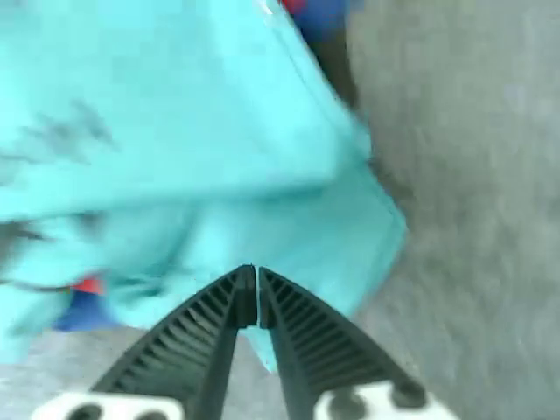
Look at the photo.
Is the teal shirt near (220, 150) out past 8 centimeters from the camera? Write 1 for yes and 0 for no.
1
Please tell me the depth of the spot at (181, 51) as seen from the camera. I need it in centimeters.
15.3
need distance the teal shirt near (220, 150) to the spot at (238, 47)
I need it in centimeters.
3.9
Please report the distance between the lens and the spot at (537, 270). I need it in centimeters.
20.2
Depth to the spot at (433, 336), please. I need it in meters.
0.206
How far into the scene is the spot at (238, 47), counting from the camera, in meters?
0.152
